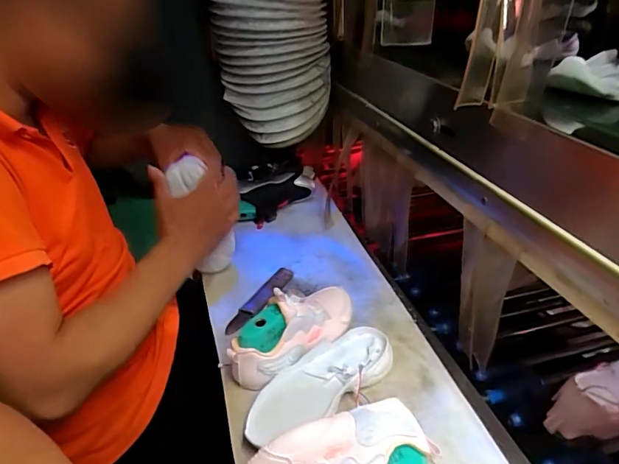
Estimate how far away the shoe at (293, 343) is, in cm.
61.2
